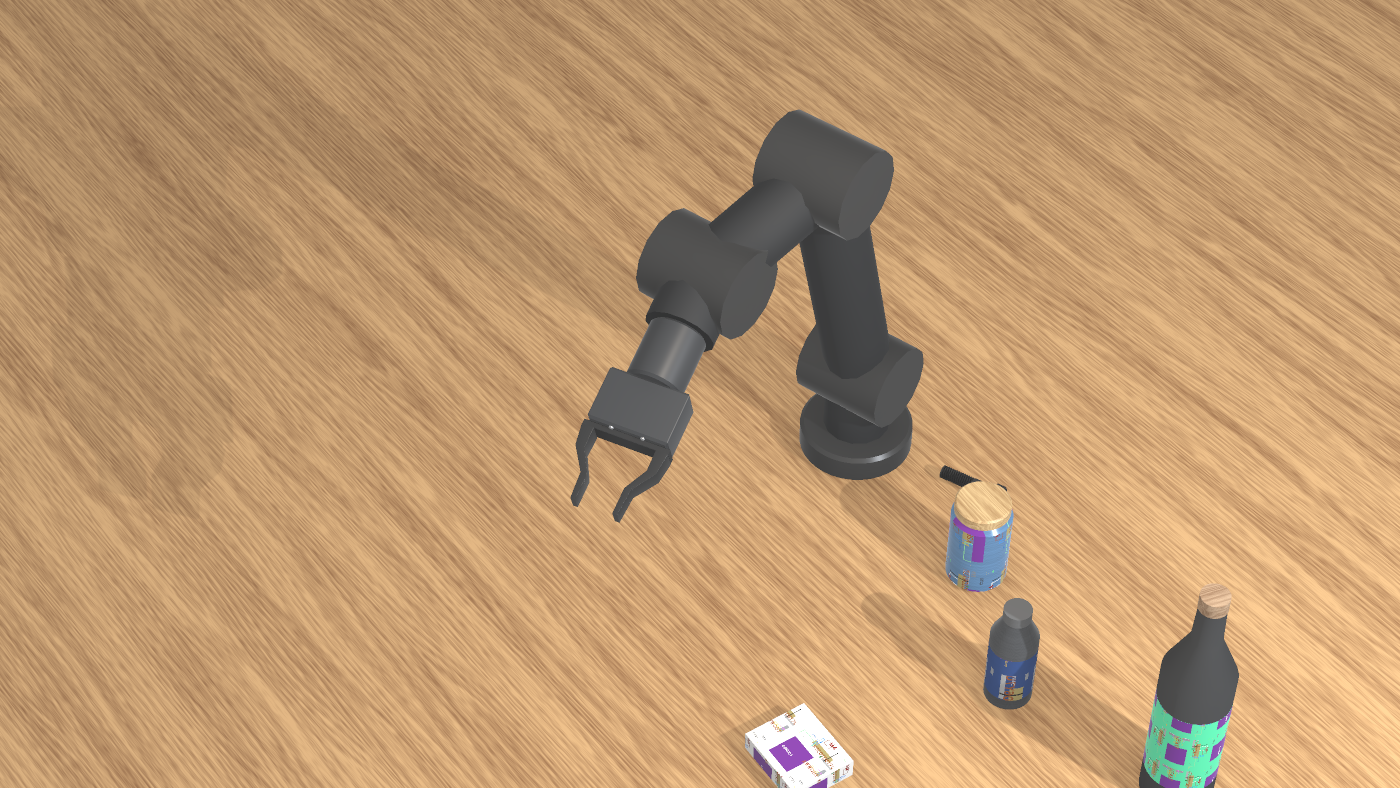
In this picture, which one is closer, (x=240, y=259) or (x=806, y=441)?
(x=806, y=441)

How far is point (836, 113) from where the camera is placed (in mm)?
3614

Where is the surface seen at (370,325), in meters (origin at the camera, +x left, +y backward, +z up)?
(0.393, -3.337, 0.082)

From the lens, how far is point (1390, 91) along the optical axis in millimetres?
3650

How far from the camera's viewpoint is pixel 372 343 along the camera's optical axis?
3.315 meters

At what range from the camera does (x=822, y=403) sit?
3.200 metres

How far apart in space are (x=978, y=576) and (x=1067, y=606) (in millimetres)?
104

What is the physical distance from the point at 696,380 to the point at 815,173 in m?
0.556

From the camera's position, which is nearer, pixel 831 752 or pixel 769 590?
pixel 831 752

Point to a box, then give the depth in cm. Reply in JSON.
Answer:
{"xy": [798, 751], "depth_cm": 286.7}

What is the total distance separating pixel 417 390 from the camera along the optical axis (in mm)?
3261

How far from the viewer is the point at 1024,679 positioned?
2905 millimetres

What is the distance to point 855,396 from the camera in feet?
10.099

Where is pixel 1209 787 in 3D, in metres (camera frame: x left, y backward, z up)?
(-0.515, -2.828, -0.398)

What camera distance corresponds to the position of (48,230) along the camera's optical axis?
3452mm

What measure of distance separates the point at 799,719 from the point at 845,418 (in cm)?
39.4

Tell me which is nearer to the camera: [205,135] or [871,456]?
[871,456]

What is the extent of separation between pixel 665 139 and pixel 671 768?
0.995 metres
